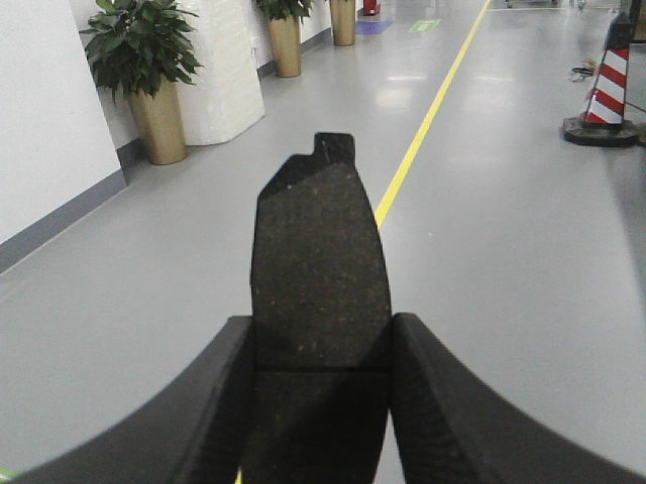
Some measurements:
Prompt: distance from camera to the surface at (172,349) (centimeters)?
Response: 162.8 cm

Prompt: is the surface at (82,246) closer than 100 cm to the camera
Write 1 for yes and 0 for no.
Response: 0

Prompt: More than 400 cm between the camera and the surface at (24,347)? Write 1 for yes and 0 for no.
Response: 0

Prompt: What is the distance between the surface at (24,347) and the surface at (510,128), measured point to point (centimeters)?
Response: 277.4 cm

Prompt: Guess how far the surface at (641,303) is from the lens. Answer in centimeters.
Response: 167.5 cm

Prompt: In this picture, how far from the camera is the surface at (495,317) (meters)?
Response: 1.665 m

